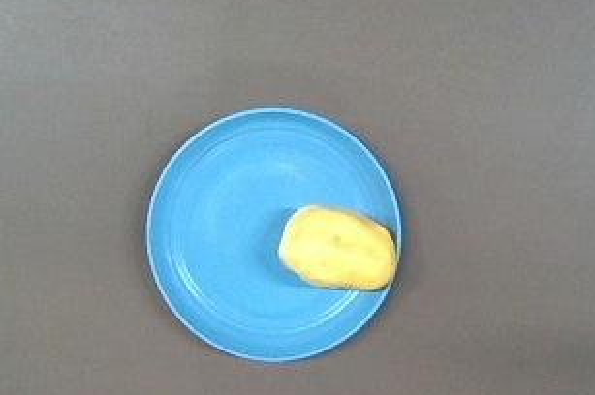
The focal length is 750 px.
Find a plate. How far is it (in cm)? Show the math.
Pixel: (227, 248)
Edge pixels: (274, 109), (274, 361)
Span in the image = 361 - 109 = 252 px
Actual span: about 20.0 cm
Distance = focal length * actual span / span in the image = 750 * 20.0 / 252 = 59.5 cm
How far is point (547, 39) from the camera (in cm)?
58.1
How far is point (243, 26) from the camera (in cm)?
57.9
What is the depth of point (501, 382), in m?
0.633
